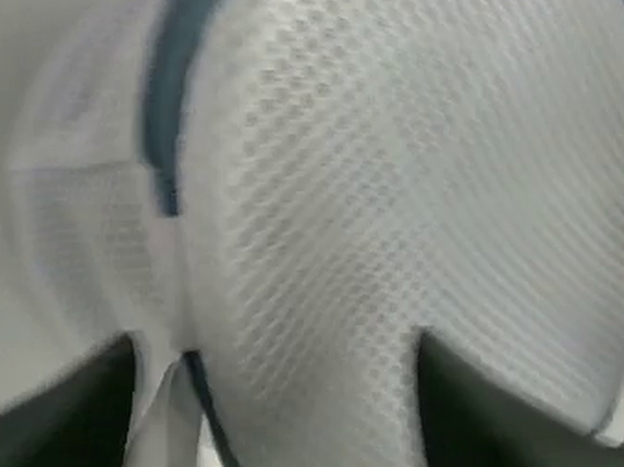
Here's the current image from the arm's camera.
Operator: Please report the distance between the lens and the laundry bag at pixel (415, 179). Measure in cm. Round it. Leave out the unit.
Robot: 16
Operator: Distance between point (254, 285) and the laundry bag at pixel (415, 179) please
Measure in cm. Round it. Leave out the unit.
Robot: 4
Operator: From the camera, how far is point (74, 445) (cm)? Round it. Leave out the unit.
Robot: 10
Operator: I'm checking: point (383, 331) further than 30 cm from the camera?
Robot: no
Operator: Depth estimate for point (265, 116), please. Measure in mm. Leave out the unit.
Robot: 132
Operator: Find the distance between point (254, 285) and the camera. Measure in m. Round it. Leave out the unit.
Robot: 0.14
